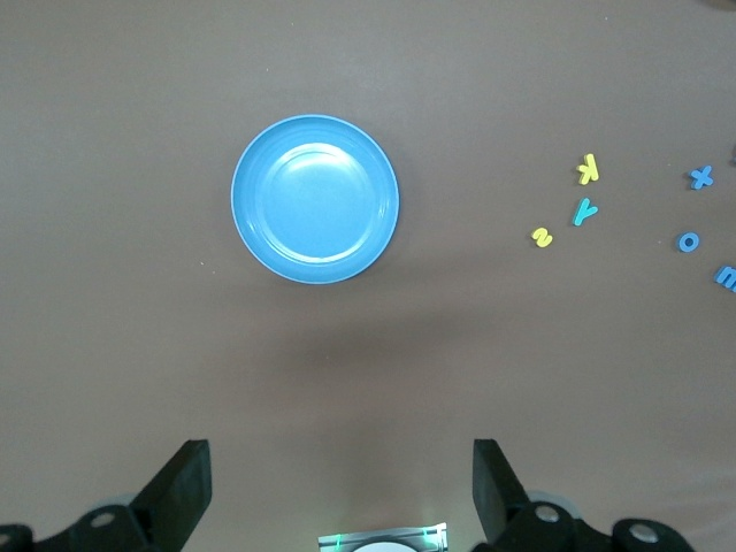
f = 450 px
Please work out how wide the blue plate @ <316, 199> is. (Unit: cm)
19.9 centimetres
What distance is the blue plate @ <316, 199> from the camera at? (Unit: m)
0.543 metres
